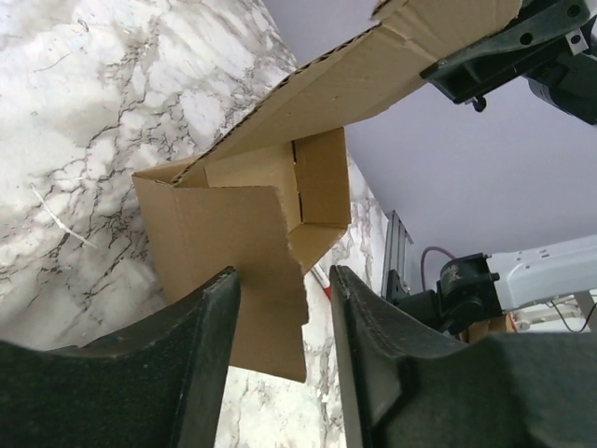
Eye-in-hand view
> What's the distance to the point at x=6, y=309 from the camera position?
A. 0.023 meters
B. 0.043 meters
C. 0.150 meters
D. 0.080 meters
C.
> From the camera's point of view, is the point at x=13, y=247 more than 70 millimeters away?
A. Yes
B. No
A.
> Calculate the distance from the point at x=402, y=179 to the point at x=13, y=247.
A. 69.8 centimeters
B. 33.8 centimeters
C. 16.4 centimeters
A.
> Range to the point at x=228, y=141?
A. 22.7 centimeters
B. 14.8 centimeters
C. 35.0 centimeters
B.
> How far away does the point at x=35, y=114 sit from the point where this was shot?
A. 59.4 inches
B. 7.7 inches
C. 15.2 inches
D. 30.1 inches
B.
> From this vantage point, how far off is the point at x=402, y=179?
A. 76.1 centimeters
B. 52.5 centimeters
A.
